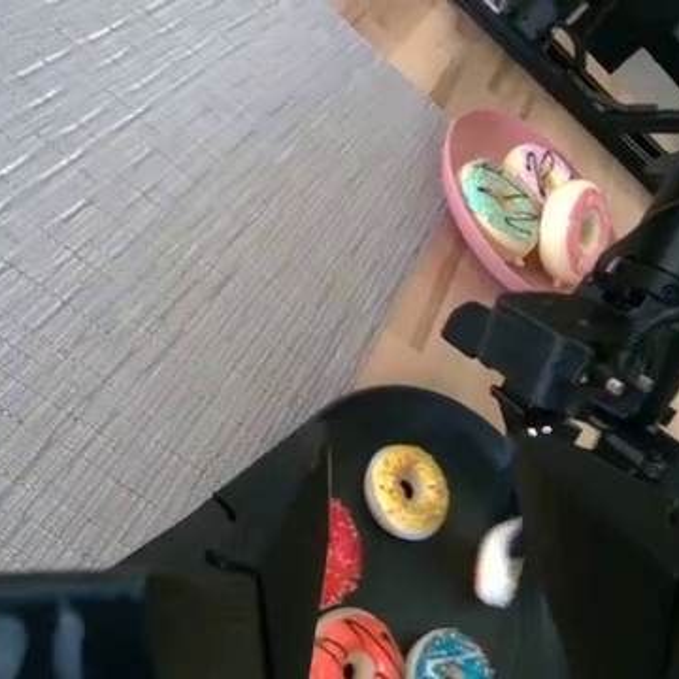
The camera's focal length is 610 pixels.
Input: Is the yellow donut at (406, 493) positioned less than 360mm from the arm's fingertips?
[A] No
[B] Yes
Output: B
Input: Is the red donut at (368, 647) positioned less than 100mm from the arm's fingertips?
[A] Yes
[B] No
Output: B
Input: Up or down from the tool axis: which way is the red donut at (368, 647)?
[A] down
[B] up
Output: A
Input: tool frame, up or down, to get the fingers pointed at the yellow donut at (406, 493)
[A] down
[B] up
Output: A
